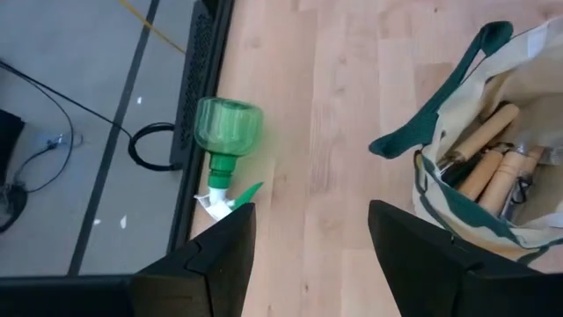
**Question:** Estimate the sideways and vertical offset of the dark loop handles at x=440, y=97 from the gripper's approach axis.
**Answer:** 12.0 cm right; 2.5 cm up

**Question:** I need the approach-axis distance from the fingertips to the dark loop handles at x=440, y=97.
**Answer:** 14.5 cm

